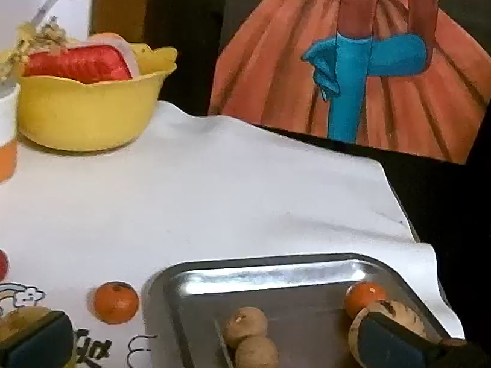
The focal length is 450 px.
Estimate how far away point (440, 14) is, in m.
0.747
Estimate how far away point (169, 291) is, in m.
0.314
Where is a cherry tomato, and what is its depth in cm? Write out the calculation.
Pixel: (363, 294)
Edges: (343, 307), (380, 286)
Apparent size = √((380 - 343)² + (307 - 286)²) = 43 px
True size ≈ 3.2 cm
Distance from the camera = focal length × true size / apparent size = 450 × 3.2 / 43 = 33.5 cm
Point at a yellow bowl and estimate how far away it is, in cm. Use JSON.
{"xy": [61, 114], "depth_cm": 42.4}
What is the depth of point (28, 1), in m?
0.508
